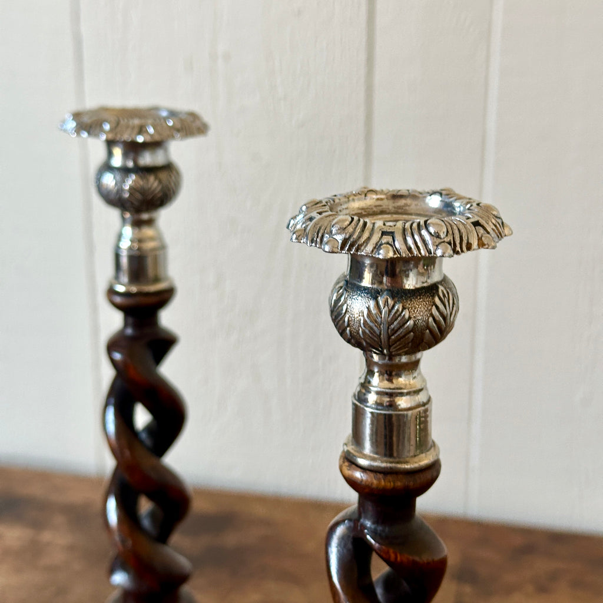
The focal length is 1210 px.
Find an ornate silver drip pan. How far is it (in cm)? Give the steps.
Location: (398, 224)
Edges: (290, 222), (510, 229)
Apparent span = √((510 - 290)² + (229 - 222)²) = 220 px
Actual span ≈ 6.2 cm
Distance from the camera = focal length × actual span / apparent span = 1210 × 6.2 / 220 = 34.1 cm
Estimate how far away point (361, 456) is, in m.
0.363
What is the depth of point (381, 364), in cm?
35.7
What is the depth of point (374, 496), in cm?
36.1
